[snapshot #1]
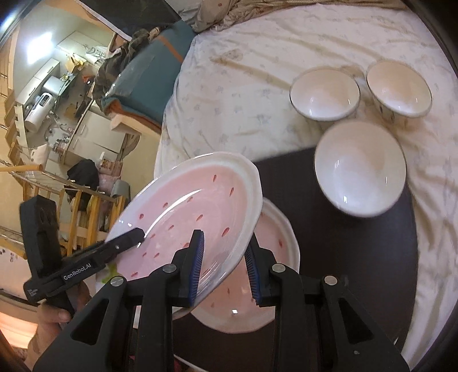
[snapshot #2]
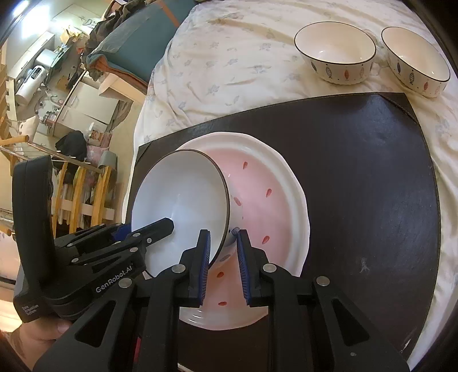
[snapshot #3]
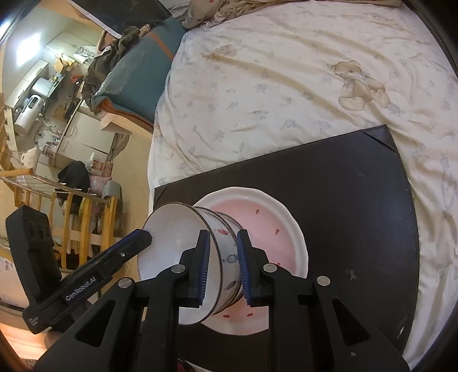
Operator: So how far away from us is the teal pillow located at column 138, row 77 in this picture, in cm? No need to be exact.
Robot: 45
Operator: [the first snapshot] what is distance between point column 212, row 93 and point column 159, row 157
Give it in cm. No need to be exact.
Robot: 23
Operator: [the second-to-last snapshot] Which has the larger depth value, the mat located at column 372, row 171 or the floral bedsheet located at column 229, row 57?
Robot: floral bedsheet
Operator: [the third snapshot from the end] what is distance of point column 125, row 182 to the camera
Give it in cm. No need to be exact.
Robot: 165
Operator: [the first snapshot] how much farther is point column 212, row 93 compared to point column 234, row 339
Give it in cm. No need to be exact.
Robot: 22
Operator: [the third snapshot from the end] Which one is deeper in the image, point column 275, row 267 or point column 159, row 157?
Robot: point column 159, row 157
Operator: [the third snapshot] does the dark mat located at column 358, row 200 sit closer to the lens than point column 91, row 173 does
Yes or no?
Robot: Yes.
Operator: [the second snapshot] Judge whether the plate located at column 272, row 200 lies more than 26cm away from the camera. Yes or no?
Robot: No.
